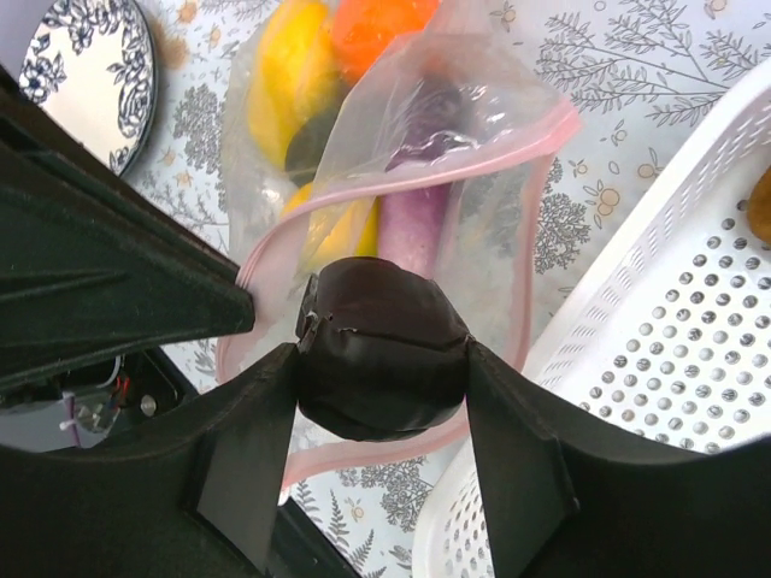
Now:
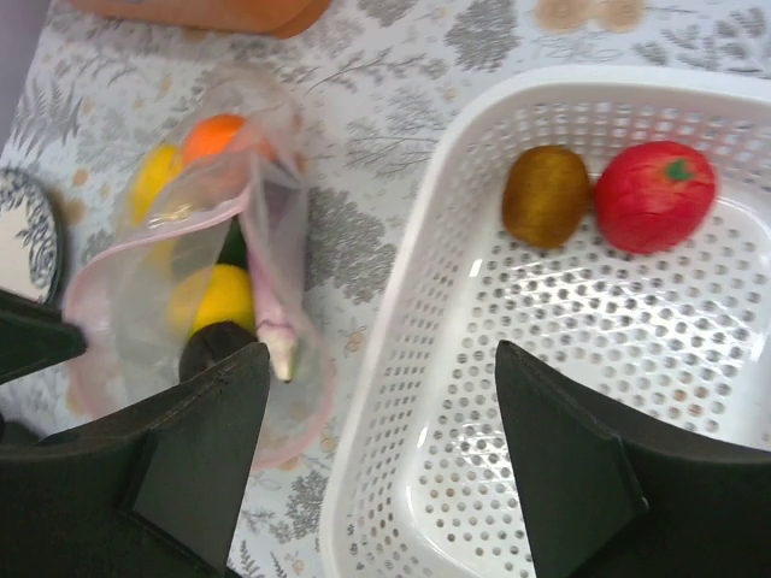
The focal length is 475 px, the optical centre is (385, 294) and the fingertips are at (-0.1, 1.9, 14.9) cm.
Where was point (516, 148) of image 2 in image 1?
out of view
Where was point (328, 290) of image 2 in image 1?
[467, 232]
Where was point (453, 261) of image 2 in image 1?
[659, 244]
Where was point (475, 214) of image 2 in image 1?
[705, 191]
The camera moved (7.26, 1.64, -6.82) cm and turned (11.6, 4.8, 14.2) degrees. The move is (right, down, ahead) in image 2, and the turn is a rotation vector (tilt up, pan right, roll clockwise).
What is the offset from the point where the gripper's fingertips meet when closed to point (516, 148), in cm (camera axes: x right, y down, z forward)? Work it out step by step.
Match in image 1: out of view, so can't triangulate
Estimated depth ~ 31.8 cm
Right of the camera = (x - centre x) * depth / focal length = (516 - 385) * 31.8 / 475 = 8.8 cm
Down from the camera = (y - centre y) * depth / focal length = (148 - 294) * 31.8 / 475 = -9.8 cm
Offset = (right, down, depth) - fingertips = (8.8, -9.8, 31.8) - (-0.1, 1.9, 14.9) = (8.9, -11.7, 16.9) cm
Is that point where the fingertips would close? no
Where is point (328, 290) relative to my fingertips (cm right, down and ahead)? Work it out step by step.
Match in image 1: (467, 232)
Lens distortion: small
Corrected for the turn = (467, 232) rotated by (-11.6, -4.8, -14.2) degrees = (421, 315)
Parallax in x = 421 - 328 = 93 px
Pixels from centre = 421 - 385 = 36 px
Depth = (focal length * move right - pixels from centre * move ahead) / parallax = (475 * 7.26 - 36 * (-6.82)) / 93 = (3448.5 - (-245.52)) / 93 = 3694.02 / 93 = 39.7 cm
Right of the camera = (x - centre x) * depth / focal length = (328 - 385) * 39.7 / 475 = -4.8 cm
Down from the camera = (y - centre y) * depth / focal length = (290 - 294) * 39.7 / 475 = -0.3 cm
Offset = (right, down, depth) - fingertips = (-4.8, -0.3, 39.7) - (-0.1, 1.9, 14.9) = (-4.7, -2.2, 24.8) cm
Is that point where the fingertips would close? no
